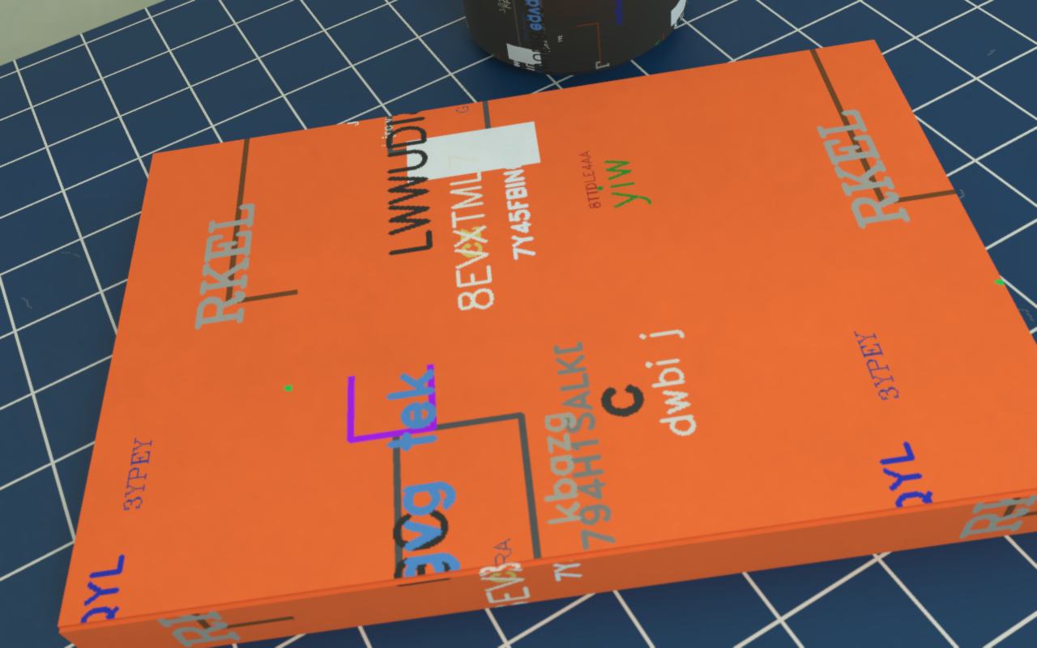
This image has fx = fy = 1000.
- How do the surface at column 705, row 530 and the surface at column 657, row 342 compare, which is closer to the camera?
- The surface at column 705, row 530 is nearer.
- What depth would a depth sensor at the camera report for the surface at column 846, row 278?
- About 237 millimeters.
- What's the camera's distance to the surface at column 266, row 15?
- 369 millimeters.
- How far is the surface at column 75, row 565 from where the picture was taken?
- It's 214 millimeters away.
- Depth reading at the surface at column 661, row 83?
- Looks like 289 millimeters.
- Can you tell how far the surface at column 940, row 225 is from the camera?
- Looks like 243 millimeters.
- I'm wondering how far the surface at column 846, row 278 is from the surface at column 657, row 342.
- approx 48 millimeters
